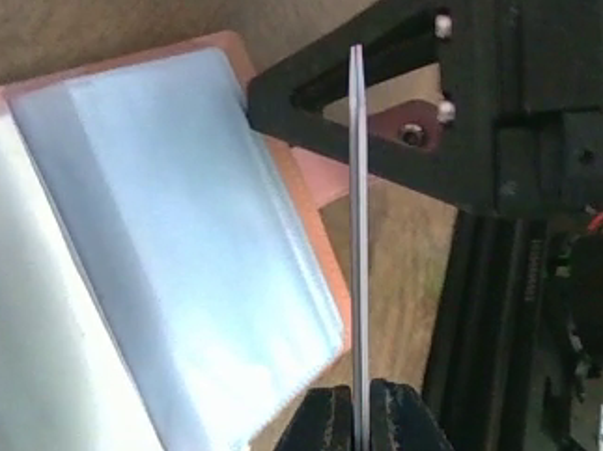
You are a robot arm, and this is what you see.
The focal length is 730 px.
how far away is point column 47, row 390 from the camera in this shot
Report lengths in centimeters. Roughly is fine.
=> Depth: 15 cm.
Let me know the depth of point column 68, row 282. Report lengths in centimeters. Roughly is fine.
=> Around 16 cm.
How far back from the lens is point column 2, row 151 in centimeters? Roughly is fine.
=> 15 cm or so.
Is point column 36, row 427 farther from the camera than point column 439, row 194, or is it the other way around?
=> Probably point column 439, row 194.
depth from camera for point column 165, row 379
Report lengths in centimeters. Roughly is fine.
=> Close to 17 cm.
